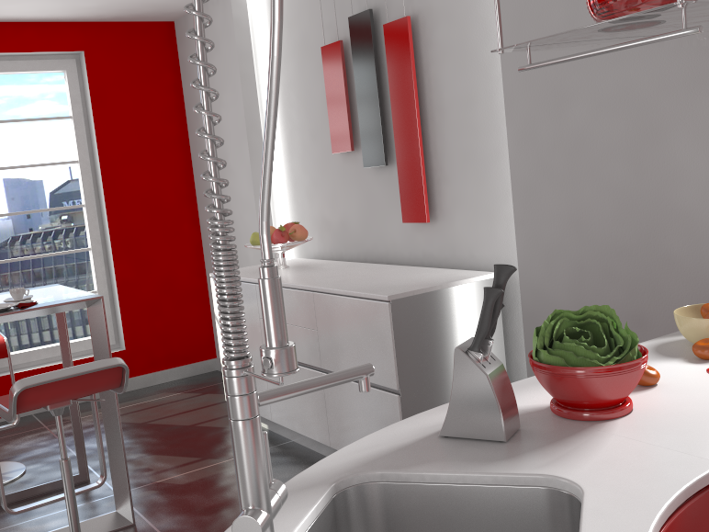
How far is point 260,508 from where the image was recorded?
3.44ft

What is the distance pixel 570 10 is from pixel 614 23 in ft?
4.96

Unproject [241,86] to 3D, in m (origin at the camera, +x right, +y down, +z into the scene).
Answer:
(-0.72, -1.14, 5.14)

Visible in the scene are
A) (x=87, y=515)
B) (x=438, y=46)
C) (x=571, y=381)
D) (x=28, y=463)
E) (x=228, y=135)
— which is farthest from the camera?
(x=228, y=135)

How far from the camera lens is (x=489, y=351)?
156cm

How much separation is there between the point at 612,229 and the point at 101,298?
2.02 meters

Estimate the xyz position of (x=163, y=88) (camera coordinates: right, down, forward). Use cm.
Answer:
(-139, -128, 583)

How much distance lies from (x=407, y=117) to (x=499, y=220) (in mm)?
737

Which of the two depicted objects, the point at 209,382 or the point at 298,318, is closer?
the point at 298,318

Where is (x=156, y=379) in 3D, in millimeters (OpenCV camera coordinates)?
(-1442, 830, 5878)

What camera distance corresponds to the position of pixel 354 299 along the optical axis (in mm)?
3534

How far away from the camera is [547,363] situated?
161 centimetres

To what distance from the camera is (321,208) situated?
4.96 meters

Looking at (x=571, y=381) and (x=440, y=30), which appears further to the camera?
(x=440, y=30)

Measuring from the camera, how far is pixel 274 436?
4.45 m

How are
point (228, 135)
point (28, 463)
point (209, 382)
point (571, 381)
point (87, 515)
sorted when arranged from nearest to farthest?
point (571, 381) < point (87, 515) < point (28, 463) < point (228, 135) < point (209, 382)

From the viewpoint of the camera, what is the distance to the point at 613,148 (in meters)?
2.88

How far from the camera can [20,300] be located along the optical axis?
11.2ft

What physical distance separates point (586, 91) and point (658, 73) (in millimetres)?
293

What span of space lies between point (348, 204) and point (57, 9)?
2262mm

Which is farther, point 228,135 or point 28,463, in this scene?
point 228,135

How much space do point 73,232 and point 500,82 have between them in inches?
133

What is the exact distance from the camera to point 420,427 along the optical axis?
1657 mm
